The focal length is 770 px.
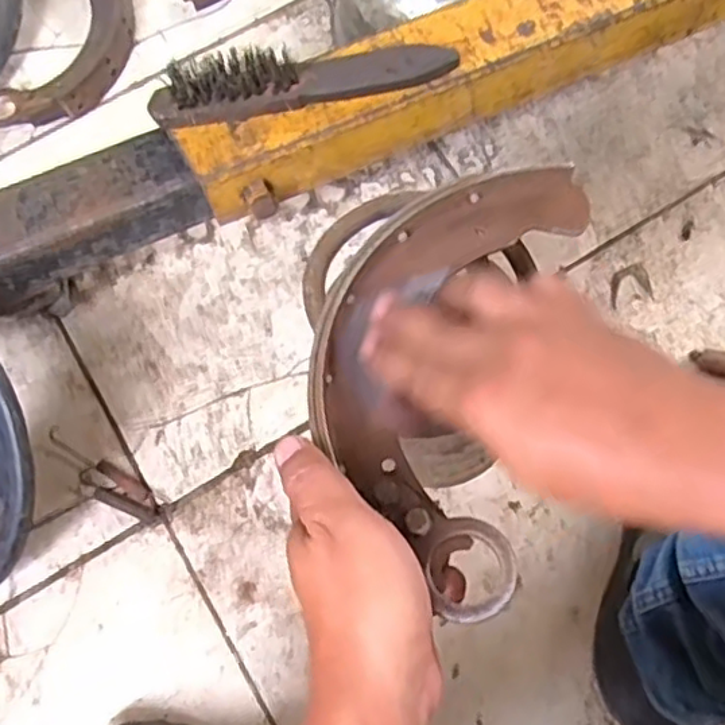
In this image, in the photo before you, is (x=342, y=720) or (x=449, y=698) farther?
(x=449, y=698)

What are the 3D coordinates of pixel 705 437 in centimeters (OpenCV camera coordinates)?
(11.9, 2.6, 26.7)

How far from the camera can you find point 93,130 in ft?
2.59

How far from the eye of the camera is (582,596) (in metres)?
0.64

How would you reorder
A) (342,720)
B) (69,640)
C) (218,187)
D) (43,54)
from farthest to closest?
(43,54), (69,640), (218,187), (342,720)

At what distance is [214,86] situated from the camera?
555mm

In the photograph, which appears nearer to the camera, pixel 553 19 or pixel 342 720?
pixel 342 720

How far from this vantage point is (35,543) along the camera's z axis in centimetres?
67.3

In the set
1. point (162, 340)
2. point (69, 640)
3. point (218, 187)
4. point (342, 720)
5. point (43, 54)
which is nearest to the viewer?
point (342, 720)

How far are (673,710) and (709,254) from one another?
16.23 inches

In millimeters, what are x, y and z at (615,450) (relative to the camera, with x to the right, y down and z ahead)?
(92, 32, 280)

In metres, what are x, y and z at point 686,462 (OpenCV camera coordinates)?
(0.113, 0.035, 0.268)

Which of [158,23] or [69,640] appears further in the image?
[158,23]

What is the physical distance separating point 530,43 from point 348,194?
22.7 centimetres

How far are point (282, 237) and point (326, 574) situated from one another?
0.50 m

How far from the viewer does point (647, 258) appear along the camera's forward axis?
73.1 cm

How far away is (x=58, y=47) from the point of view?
0.81m

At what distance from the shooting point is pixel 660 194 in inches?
29.20

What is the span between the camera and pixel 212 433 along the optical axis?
2.268ft

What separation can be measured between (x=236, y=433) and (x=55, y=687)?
0.26 metres

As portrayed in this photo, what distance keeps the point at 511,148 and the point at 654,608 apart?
45.1cm

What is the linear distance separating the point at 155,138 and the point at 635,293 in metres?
0.45

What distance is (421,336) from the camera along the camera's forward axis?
0.35 metres
